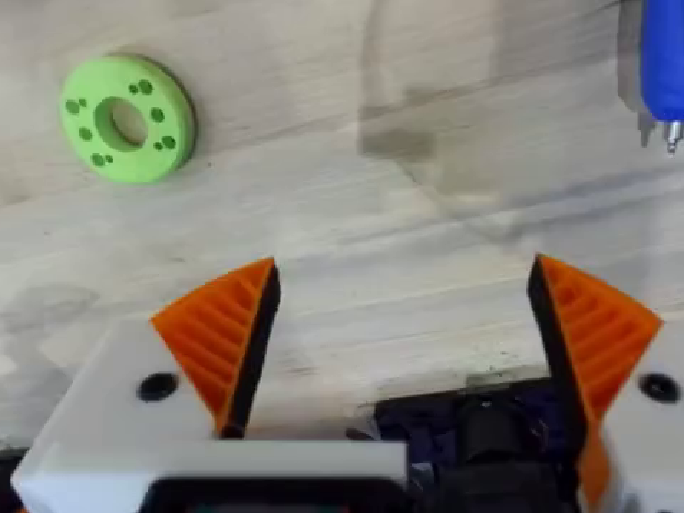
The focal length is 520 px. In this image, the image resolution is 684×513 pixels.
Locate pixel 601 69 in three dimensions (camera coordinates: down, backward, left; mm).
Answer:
(-121, -322, -167)

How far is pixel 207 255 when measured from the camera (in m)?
0.438

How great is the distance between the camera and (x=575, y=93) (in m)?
0.331

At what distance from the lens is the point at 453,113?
352mm

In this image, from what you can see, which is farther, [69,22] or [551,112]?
[69,22]

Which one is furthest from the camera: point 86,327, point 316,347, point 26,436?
point 26,436

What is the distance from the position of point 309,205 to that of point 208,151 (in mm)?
83

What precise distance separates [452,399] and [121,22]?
378 mm

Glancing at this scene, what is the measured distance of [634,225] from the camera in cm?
36.0

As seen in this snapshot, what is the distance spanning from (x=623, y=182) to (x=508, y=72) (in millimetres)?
112

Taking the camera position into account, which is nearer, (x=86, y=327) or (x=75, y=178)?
(x=75, y=178)

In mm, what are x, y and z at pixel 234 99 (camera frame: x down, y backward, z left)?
(-111, -377, 75)

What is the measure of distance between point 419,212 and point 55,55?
280 millimetres

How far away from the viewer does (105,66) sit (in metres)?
0.363

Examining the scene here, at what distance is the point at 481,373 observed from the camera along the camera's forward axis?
1.439 ft

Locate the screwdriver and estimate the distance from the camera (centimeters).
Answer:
[680,63], 27.5 centimeters

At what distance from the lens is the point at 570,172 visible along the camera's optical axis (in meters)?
0.353

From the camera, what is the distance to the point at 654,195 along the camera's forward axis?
0.348 m
